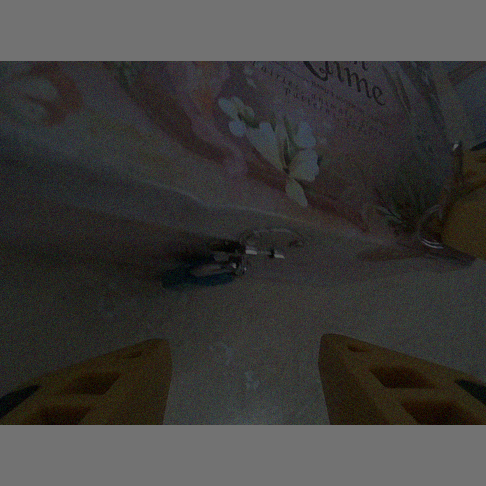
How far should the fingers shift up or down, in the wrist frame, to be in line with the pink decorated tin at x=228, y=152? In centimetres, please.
Up by 5.9 cm.

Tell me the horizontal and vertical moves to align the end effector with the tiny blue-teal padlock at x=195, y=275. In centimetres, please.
Left by 1.8 cm, up by 1.1 cm.

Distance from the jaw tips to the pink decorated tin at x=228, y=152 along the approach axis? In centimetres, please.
~0.8 cm.

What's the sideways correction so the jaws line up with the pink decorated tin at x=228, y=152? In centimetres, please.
Left by 0.4 cm.

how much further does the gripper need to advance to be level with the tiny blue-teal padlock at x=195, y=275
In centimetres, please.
~2.6 cm.

